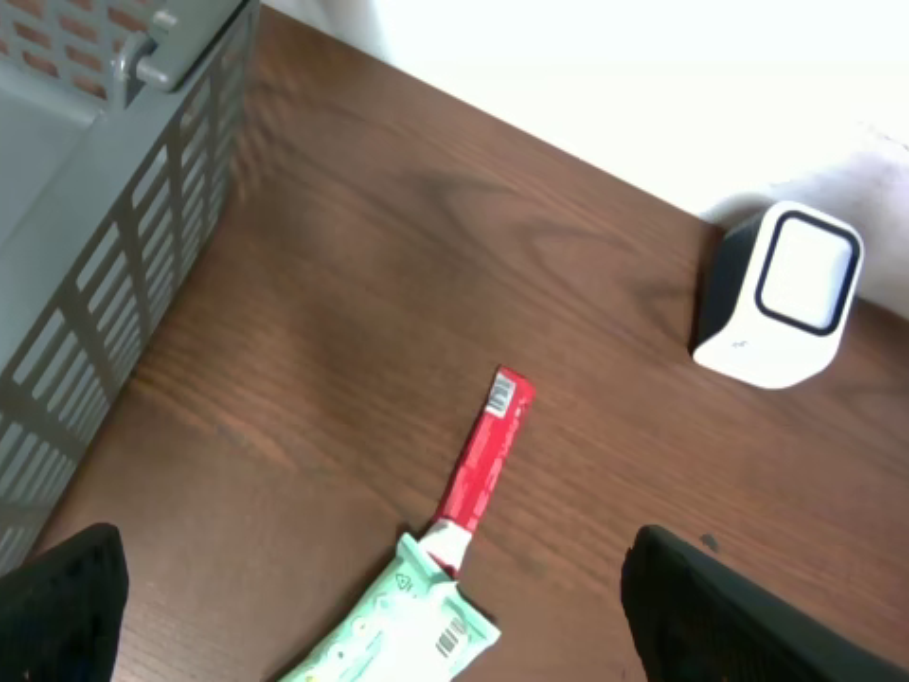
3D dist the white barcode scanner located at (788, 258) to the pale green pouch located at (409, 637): 39 cm
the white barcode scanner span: 14 cm
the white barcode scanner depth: 46 cm
